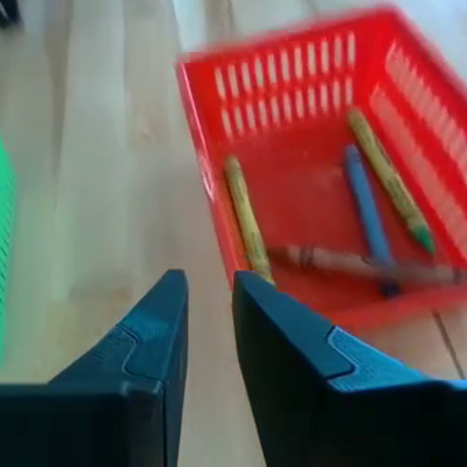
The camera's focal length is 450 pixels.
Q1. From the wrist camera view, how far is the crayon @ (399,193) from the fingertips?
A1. Roughly 5.8 inches.

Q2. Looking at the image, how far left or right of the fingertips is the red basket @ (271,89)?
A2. It's 1.6 inches right.

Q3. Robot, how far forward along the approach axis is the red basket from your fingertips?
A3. Roughly 6.1 inches ahead of the tips.

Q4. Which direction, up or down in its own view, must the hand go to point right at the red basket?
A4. Move the hand up.

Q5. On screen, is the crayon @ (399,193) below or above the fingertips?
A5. The crayon @ (399,193) appears above the fingertips in the image.

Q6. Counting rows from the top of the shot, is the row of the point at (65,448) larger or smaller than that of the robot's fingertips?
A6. The row number is larger for the point at (65,448).

